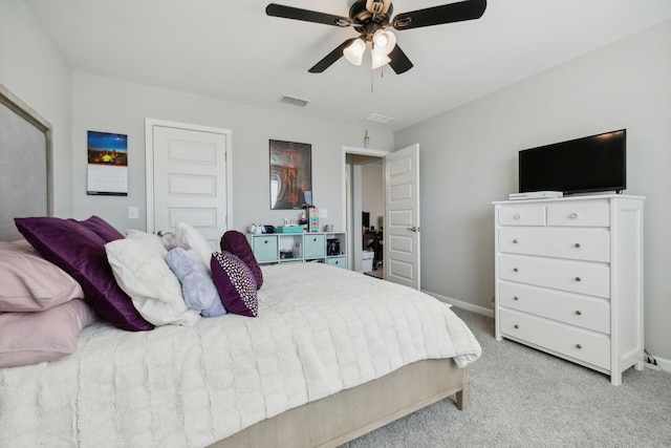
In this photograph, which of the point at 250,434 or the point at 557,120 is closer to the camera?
the point at 250,434

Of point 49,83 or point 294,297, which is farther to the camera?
point 49,83

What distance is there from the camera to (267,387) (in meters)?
1.04

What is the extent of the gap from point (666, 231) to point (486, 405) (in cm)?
185

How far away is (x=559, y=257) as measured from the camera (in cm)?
215

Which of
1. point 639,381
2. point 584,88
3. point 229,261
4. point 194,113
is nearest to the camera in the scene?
point 229,261

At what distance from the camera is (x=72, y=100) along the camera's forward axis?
267cm

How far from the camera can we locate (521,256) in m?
2.40

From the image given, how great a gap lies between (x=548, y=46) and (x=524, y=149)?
897 mm

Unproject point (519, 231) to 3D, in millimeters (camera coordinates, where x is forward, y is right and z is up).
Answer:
(2400, 1564, -62)

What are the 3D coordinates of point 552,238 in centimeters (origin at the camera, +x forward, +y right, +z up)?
(219, 168, -11)

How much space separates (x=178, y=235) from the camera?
5.14 ft

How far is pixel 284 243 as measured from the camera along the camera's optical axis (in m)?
3.67

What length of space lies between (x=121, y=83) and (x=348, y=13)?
2444mm

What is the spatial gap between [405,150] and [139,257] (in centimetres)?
348

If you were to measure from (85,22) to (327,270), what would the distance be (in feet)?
8.16

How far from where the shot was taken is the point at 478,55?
7.88 feet

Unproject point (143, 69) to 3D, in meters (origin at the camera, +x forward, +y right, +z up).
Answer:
(2.63, -1.79, 1.44)

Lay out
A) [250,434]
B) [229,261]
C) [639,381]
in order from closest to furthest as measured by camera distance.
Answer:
[250,434], [229,261], [639,381]

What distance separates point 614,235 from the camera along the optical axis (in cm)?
185

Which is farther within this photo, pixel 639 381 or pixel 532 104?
pixel 532 104

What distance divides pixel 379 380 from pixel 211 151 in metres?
2.98

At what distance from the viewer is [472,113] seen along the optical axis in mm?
3361
